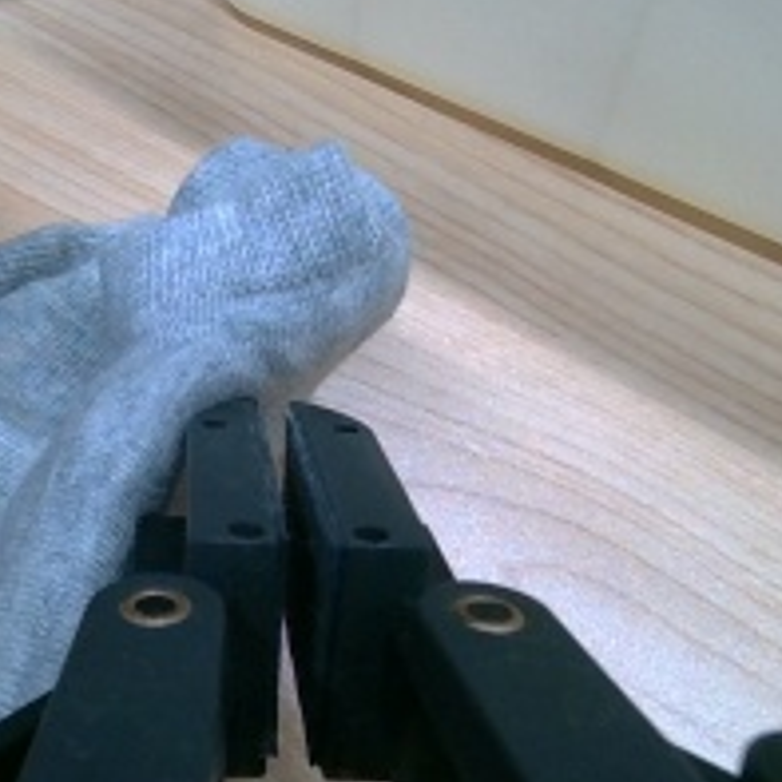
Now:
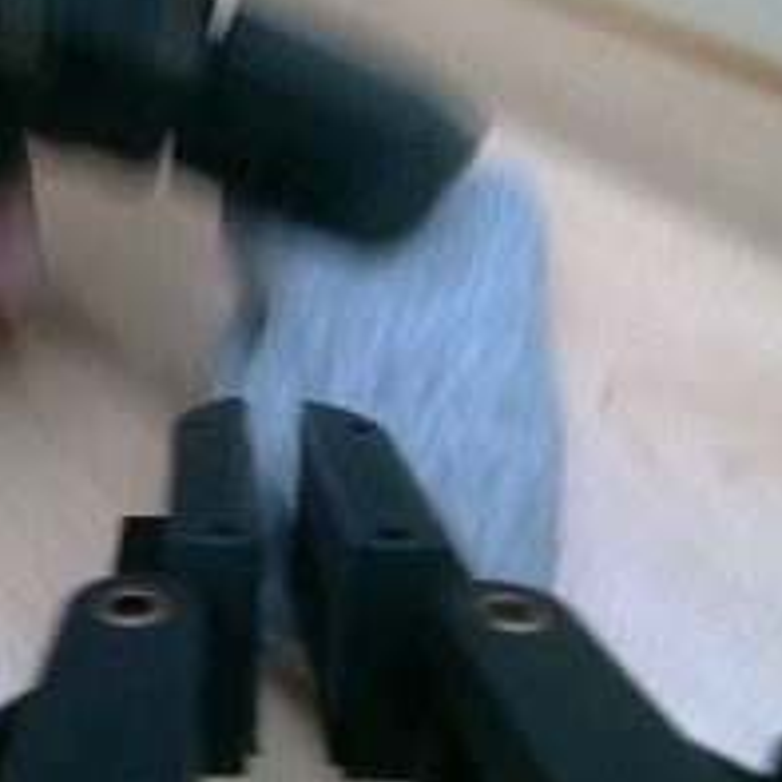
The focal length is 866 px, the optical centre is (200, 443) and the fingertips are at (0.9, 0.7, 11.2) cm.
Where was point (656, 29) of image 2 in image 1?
[448, 98]
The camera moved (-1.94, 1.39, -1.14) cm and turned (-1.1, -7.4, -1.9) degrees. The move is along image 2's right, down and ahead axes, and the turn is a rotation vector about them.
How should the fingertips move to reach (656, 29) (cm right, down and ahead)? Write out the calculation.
Match in image 1: (448, 98)
Lens distortion: small
Corrected for the turn = (448, 98) rotated by (1.1, 7.4, 1.9) degrees = (590, 72)
Disparity in x = 590 - 656 = -66 px
Pixels from centre = 590 - 200 = 390 px
Depth = (focal length × move right - pixels from centre × move ahead) / disparity = (866 × (-1.94) - 390 × (-1.14)) / (-66) = (-1680.04 - (-444.6)) / (-66) = -1235.44 / (-66) = 18.7 cm
Right of the camera ≈ 9.9 cm
Down from the camera ≈ -9.1 cm
From the fingertips = (right, down, depth) - fingertips = (9.9, -9.1, 18.7) - (0.9, 0.7, 11.2) = (9.0, -9.8, 7.5) cm
Between the fingers? no
